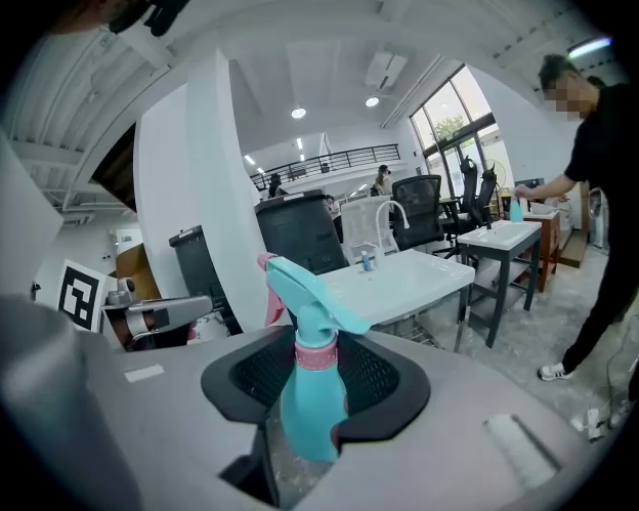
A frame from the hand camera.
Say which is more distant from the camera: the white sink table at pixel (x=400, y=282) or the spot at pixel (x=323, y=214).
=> The spot at pixel (x=323, y=214) is more distant.
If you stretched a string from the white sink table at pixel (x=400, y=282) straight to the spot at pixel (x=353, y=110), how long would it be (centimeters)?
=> It comes to 694.1 centimeters.
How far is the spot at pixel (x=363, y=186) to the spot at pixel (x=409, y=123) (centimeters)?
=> Around 324.9 centimeters, point to point.
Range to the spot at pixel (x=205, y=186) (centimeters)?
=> 60.2 centimeters or so.
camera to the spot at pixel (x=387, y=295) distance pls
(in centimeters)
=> About 54.8 centimeters from the camera.
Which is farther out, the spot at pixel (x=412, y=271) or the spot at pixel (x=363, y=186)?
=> The spot at pixel (x=363, y=186) is the more distant one.
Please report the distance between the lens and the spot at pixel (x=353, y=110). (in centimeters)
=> 447.6 centimeters.
